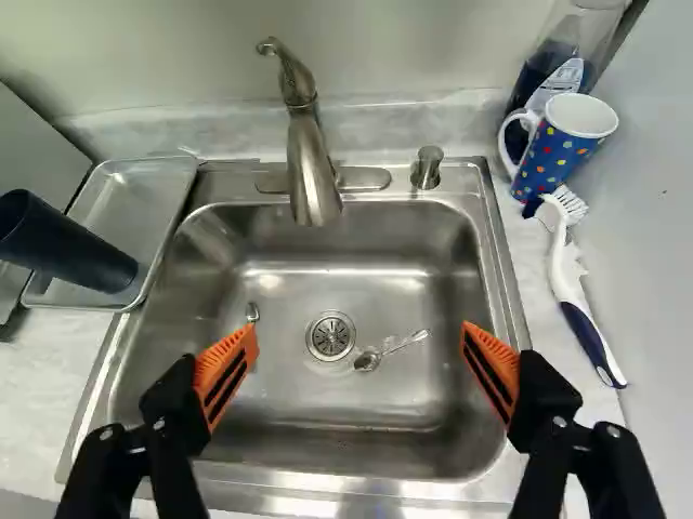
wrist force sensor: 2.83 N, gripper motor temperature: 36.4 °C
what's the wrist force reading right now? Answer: 2.83 N
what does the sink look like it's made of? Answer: shiny metal, probably stainless steel
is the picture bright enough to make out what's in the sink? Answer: yes, it's well lit and the spoon near the drain is easy to see.
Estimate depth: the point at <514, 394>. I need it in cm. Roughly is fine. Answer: 12 centimeters
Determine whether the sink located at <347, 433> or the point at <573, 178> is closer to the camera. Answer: the point at <573, 178>
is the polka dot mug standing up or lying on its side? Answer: it's standing upright.
